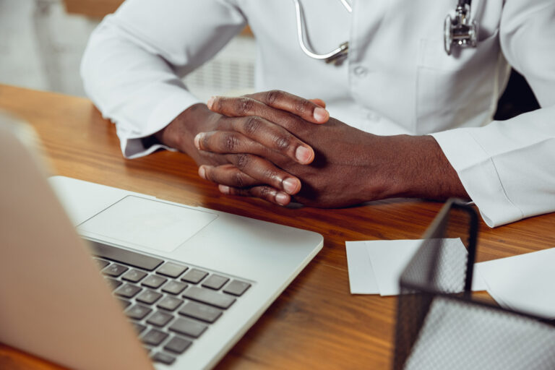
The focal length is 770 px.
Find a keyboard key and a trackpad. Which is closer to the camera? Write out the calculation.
Keyboard key: pixel (124, 256), depth: about 56.3 cm
Trackpad: pixel (147, 224), depth: about 62.6 cm
Compare the depths: 56.3 < 62.6
Closer: keyboard key
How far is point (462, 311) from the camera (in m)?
0.435
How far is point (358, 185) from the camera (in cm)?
67.4
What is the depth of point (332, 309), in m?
0.540
